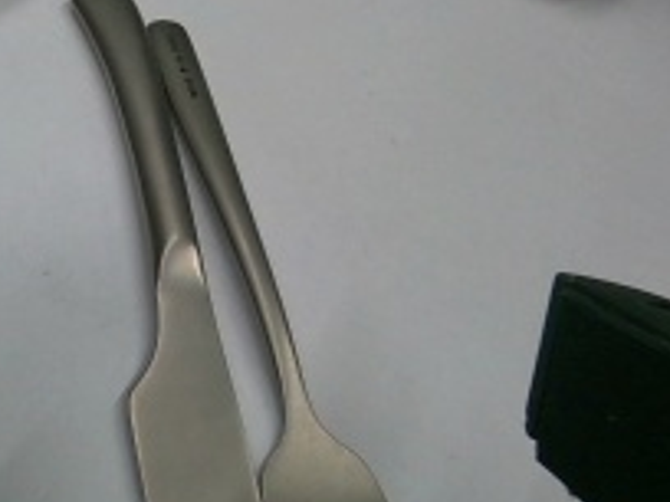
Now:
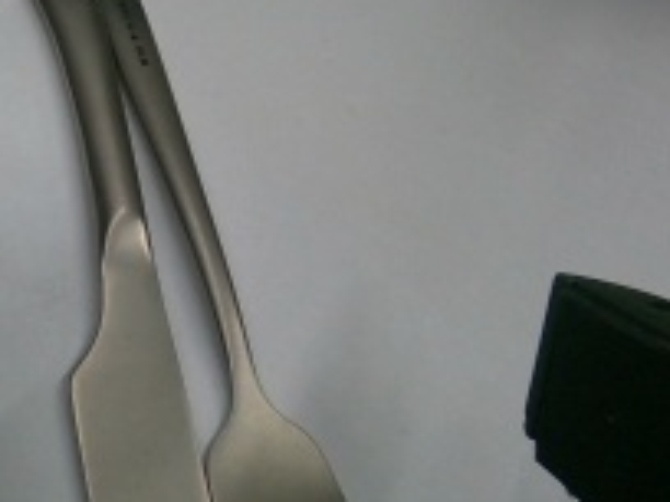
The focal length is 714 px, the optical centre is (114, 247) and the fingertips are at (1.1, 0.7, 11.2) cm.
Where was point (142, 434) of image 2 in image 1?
[199, 453]
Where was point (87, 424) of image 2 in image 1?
[145, 442]
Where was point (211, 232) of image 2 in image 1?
[261, 259]
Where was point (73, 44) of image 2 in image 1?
[125, 75]
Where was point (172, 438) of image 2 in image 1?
[227, 456]
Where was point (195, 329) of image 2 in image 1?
[247, 350]
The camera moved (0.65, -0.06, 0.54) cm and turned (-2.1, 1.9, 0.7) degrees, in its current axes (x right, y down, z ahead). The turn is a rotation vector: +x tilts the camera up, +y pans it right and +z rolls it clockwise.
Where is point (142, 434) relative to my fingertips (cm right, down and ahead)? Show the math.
Same point in image 1: (199, 453)
Lens distortion: small
Without the rotation = (199, 453) rotated by (2.1, -1.9, -0.7) degrees = (177, 423)
Parallax in x = 177 - 142 = 35 px
Pixels from centre = 177 - 114 = 63 px
Depth = (focal length * move right - pixels from centre * move ahead) / parallax = (714 * 0.65 - 63 * 0.54) / 35 = (464.1 - 34.02) / 35 = 430.08 / 35 = 12.3 cm
Right of the camera = (x - centre x) * depth / focal length = (142 - 114) * 12.3 / 714 = 0.5 cm
Down from the camera = (y - centre y) * depth / focal length = (434 - 247) * 12.3 / 714 = 3.2 cm
Offset = (right, down, depth) - fingertips = (0.5, 3.2, 12.3) - (1.1, 0.7, 11.2) = (-0.6, 2.5, 1.1) cm
Is that point where the fingertips would close? no
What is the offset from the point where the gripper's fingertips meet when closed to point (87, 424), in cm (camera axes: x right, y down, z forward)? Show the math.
Same point in image 1: (145, 442)
Lens distortion: small
Without the rotation = (145, 442) rotated by (2.1, -1.9, -0.7) degrees = (123, 414)
Parallax in x = 123 - 87 = 36 px
Pixels from centre = 123 - 114 = 9 px
Depth = (focal length * move right - pixels from centre * move ahead) / parallax = (714 * 0.65 - 9 * 0.54) / 36 = (464.1 - 4.86) / 36 = 459.24 / 36 = 12.8 cm
Right of the camera = (x - centre x) * depth / focal length = (87 - 114) * 12.8 / 714 = -0.5 cm
Down from the camera = (y - centre y) * depth / focal length = (424 - 247) * 12.8 / 714 = 3.2 cm
Offset = (right, down, depth) - fingertips = (-0.5, 3.2, 12.8) - (1.1, 0.7, 11.2) = (-1.6, 2.5, 1.6) cm
Is that point where the fingertips would close? no
